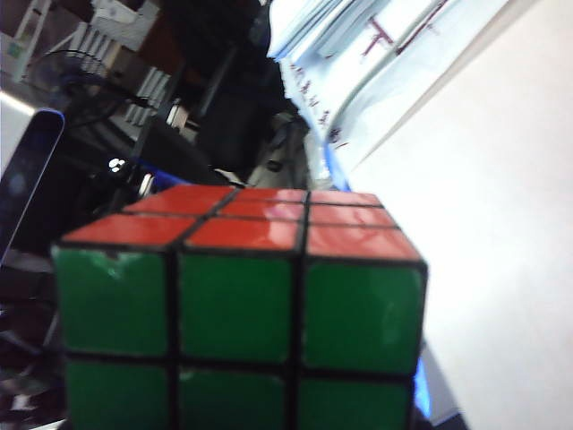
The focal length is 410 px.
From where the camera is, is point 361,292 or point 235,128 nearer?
point 361,292

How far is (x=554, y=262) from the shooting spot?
27.2cm

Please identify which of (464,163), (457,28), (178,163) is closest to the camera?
(178,163)

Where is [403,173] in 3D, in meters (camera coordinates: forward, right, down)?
(0.403, 0.110, -0.040)

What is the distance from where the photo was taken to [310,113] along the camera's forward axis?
56.1 cm

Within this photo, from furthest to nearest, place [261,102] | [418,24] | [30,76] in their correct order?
1. [30,76]
2. [261,102]
3. [418,24]

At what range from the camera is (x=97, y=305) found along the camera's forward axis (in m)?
0.067

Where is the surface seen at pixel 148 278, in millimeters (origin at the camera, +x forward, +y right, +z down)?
(66, -23, 10)

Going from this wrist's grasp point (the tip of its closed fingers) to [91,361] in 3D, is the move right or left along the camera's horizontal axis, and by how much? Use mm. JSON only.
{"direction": "left", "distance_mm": 25}

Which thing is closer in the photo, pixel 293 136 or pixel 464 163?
pixel 464 163

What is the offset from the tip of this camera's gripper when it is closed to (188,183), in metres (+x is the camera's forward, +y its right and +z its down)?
(0.139, -0.051, -0.055)

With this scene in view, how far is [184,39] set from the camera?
5.151ft

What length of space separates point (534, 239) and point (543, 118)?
0.096m

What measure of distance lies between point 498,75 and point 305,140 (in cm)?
109.2

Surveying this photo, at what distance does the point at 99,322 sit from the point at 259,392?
0.096 ft

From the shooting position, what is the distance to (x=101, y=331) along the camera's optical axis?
6.8cm

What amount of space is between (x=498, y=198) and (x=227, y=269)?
305 mm

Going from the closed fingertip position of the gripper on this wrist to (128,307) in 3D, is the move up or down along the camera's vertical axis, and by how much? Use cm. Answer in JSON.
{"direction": "up", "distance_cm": 2.2}

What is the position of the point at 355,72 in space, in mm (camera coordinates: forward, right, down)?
(478, 75, -166)

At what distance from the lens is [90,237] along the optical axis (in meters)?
0.069

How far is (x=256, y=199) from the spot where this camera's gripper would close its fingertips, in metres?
0.045

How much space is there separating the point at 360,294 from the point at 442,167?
332 mm

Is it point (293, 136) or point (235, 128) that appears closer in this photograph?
point (235, 128)

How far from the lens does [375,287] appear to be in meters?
0.066

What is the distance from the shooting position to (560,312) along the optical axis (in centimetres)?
26.0

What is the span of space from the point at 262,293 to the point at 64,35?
9.629ft

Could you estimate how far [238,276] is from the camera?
0.217ft
